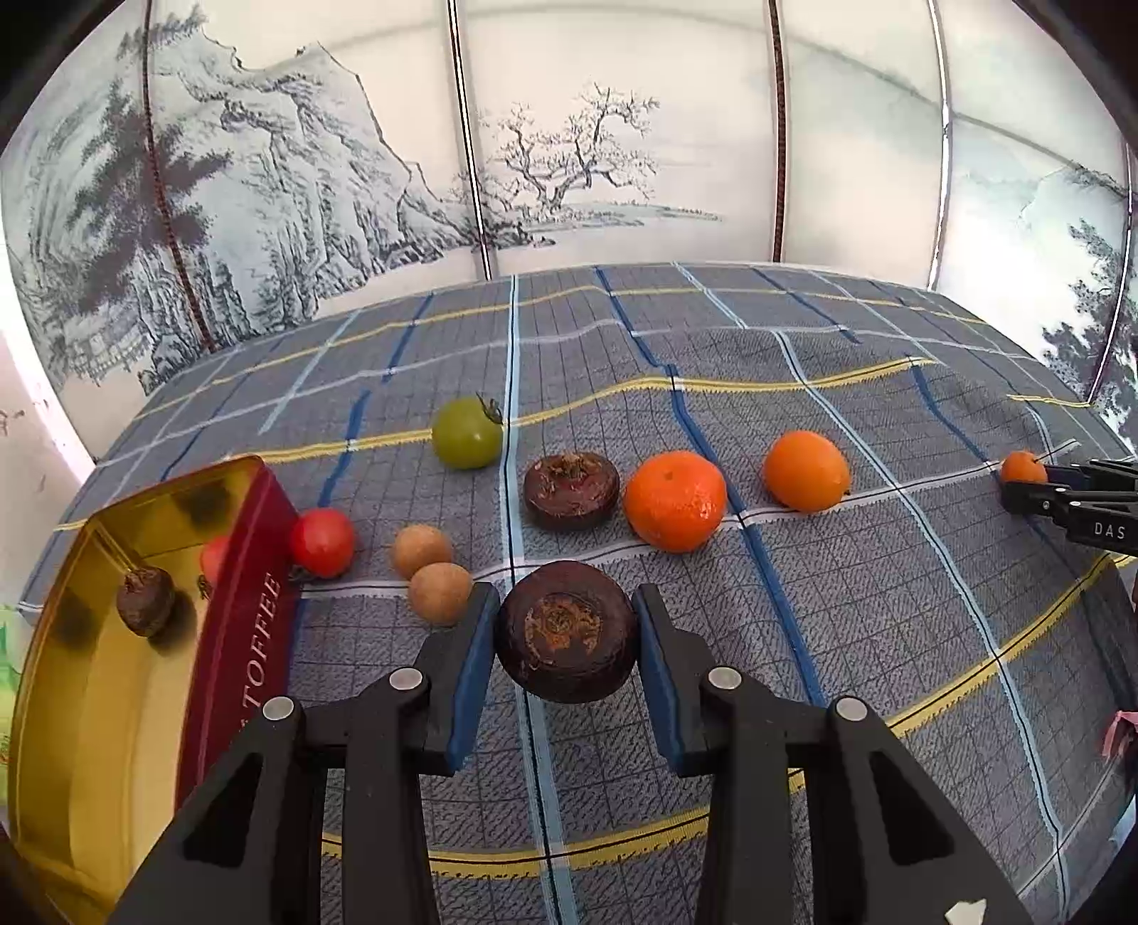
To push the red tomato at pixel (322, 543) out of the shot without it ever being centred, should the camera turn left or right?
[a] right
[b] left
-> a
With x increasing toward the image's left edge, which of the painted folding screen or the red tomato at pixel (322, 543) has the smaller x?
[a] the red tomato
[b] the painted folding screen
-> b
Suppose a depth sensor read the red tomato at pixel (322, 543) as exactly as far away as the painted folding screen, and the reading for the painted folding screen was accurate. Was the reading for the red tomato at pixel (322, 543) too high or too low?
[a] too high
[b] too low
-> a
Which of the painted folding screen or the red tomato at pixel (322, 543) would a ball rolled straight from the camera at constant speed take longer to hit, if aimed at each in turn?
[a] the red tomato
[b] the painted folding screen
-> b
